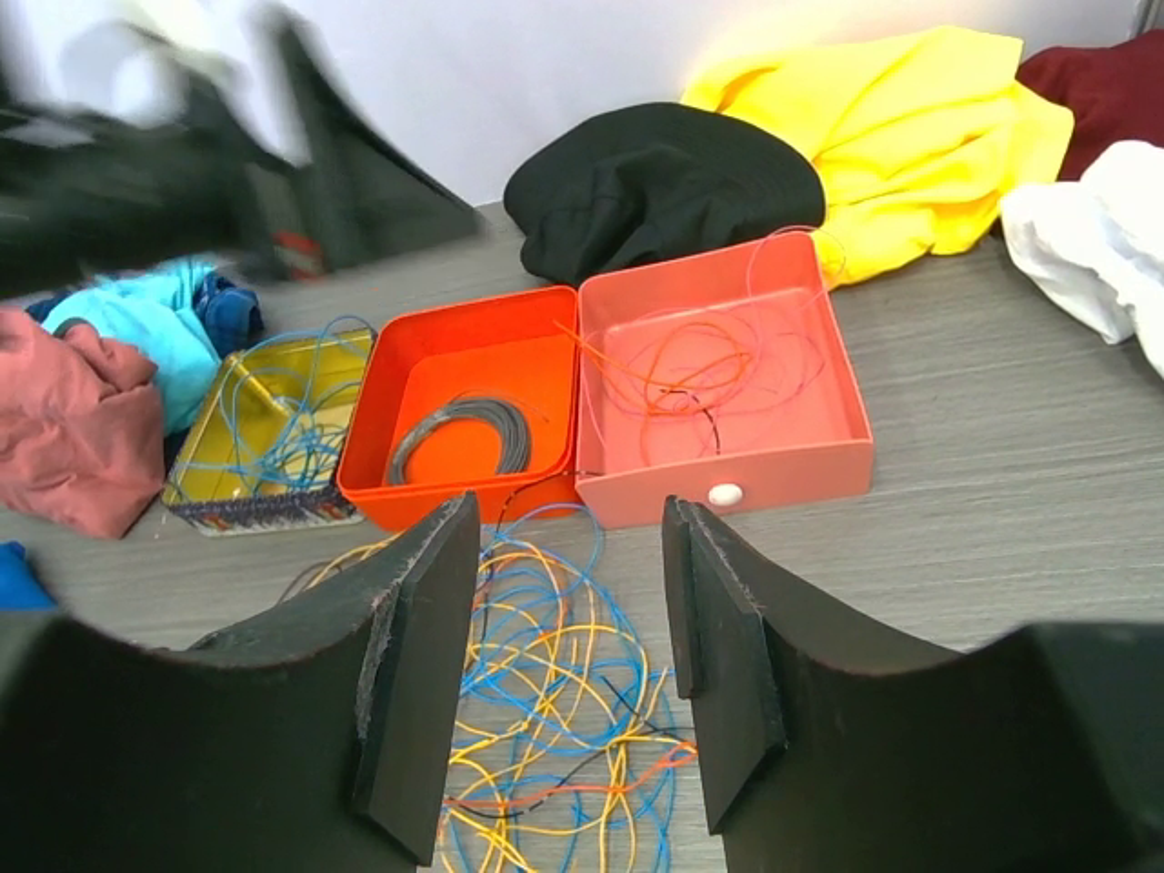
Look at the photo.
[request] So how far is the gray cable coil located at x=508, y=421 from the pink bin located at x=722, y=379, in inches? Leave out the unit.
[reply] 6.9
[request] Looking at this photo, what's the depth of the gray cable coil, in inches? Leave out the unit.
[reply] 23.0
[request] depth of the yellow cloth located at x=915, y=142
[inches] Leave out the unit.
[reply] 21.8
